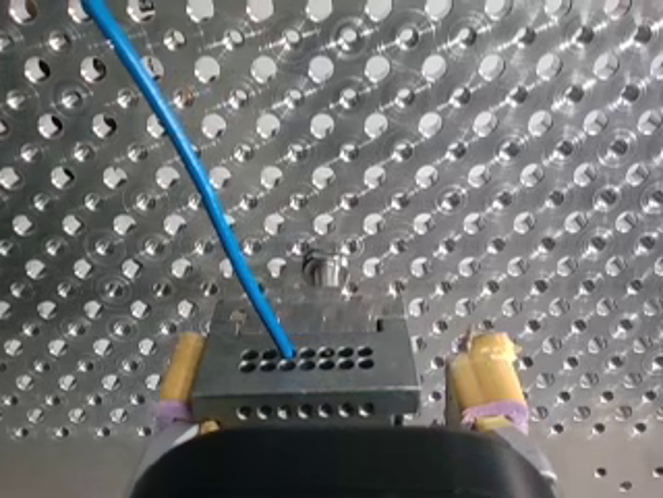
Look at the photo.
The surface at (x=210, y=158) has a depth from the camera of 9.5 inches.
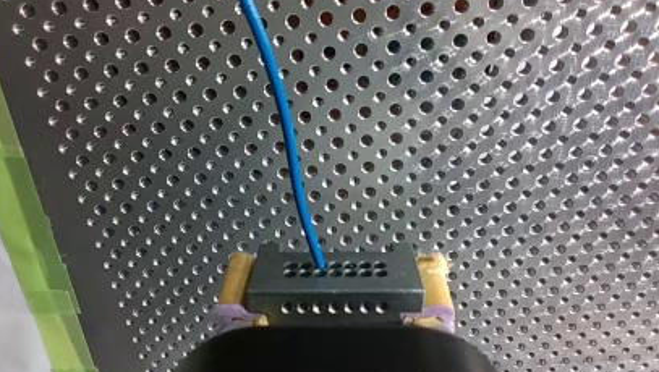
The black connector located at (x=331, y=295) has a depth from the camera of 4.2 inches.
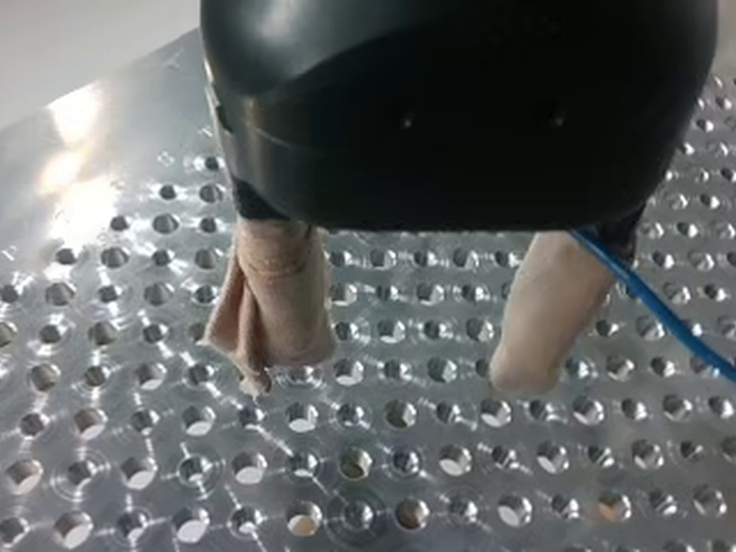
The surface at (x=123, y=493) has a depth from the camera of 7.0 inches.
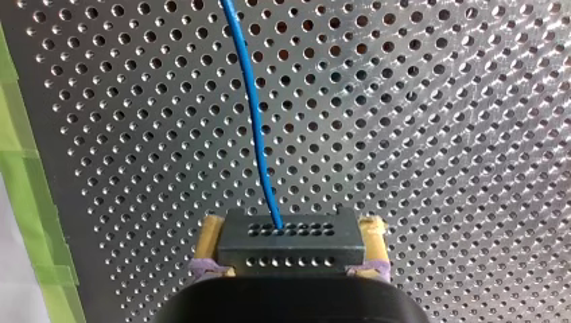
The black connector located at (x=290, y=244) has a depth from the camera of 4.3 inches.
